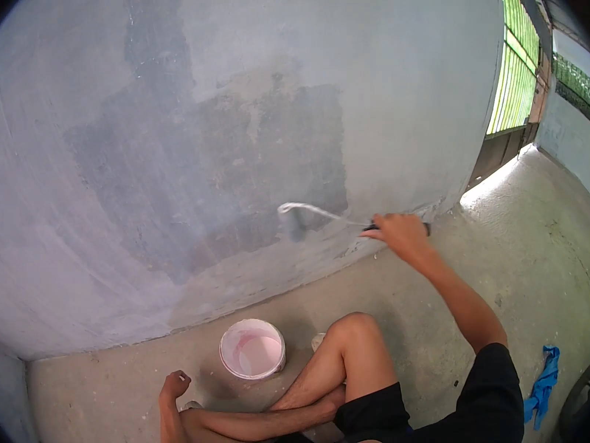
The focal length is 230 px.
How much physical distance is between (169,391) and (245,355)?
0.278 m

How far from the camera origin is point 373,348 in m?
0.448

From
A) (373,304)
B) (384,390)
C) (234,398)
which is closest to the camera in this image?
(384,390)

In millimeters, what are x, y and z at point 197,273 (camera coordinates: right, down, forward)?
(-242, 128, 522)

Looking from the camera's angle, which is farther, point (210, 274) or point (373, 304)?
point (373, 304)

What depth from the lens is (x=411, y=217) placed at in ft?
1.309

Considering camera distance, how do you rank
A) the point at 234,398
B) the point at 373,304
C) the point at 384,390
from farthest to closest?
the point at 373,304 > the point at 234,398 > the point at 384,390

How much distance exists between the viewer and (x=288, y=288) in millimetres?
754

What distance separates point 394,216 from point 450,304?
7.91 inches

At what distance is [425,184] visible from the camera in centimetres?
68.6

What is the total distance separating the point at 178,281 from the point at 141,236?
185 millimetres

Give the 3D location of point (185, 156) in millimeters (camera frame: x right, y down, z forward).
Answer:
(-175, -106, 327)

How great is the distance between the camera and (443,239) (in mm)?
877

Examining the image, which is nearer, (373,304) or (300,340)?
(300,340)

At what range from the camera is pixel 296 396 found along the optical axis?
45.1 centimetres

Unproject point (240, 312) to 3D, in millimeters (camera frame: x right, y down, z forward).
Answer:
(-190, 320, 740)

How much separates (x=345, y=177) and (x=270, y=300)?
50.2cm

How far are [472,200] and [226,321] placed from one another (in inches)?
56.02

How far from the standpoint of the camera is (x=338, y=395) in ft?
1.521

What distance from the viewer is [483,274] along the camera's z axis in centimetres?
74.1

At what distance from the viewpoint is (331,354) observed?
47.2 centimetres

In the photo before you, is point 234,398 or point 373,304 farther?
point 373,304

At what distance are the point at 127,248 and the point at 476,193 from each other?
170.5 centimetres
